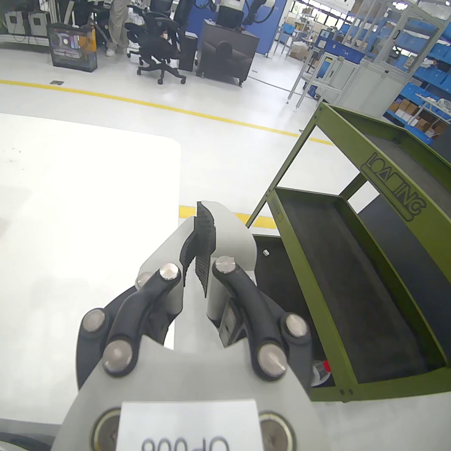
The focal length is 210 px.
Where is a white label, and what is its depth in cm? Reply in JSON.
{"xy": [223, 425], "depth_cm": 4.6}
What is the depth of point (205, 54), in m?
3.045
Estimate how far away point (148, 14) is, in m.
2.502
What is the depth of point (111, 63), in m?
2.799
